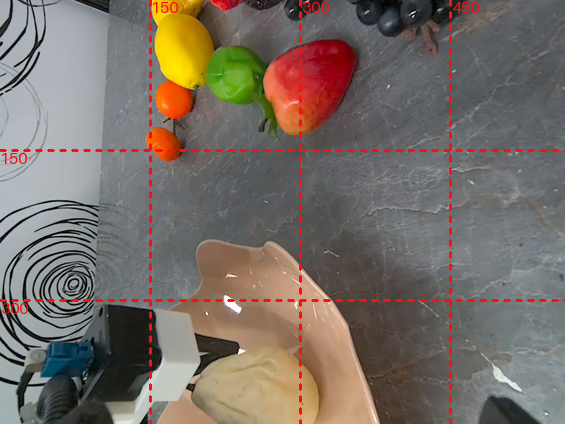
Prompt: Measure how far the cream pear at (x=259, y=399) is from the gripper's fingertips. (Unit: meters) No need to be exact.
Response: 0.18 meters.

